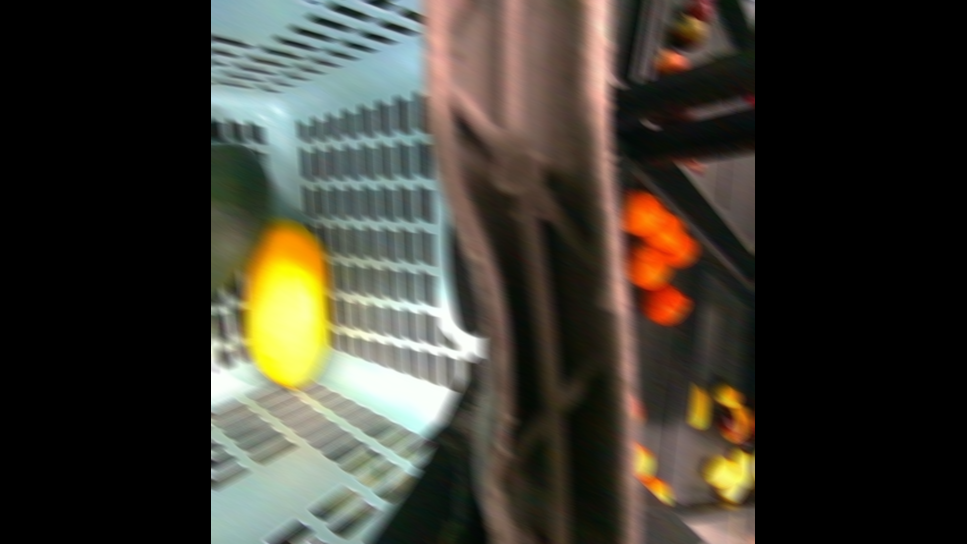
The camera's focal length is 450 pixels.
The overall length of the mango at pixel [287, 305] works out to 116 mm.
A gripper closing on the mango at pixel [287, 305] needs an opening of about 52 mm.
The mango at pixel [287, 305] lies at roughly 290 mm from the camera.
